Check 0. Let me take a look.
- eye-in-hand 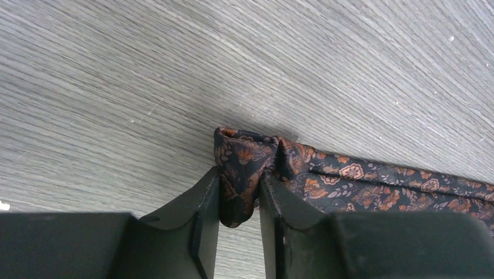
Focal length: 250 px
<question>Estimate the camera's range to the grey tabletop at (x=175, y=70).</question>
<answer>0.125 metres.</answer>
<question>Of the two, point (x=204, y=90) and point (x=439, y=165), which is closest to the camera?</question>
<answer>Point (x=204, y=90).</answer>
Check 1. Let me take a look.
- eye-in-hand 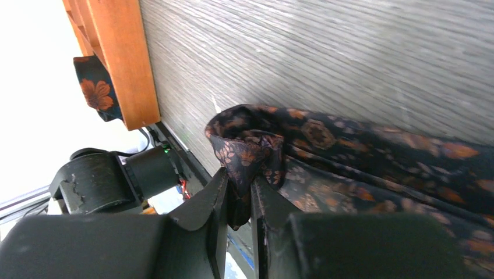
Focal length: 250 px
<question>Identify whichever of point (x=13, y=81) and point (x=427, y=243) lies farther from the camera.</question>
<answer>Point (x=13, y=81).</answer>
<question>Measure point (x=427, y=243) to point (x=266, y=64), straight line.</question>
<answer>0.123 metres.</answer>
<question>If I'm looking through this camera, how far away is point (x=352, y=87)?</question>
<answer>0.103 metres.</answer>
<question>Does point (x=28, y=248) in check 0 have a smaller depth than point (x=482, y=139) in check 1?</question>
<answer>Yep.</answer>
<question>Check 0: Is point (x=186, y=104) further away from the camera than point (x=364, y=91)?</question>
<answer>Nope.</answer>
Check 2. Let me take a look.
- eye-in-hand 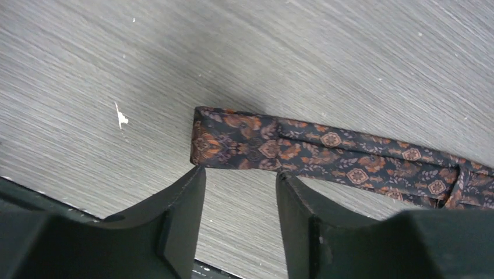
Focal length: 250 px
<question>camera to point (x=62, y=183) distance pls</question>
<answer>0.230 metres.</answer>
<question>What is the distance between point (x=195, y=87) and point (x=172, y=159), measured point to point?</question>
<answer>0.070 metres.</answer>
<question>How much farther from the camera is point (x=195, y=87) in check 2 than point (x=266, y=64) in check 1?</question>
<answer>0.082 metres.</answer>
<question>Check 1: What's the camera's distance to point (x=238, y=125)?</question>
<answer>0.155 metres.</answer>
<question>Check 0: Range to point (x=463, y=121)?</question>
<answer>0.196 metres.</answer>
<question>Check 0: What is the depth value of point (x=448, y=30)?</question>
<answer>0.161 metres.</answer>
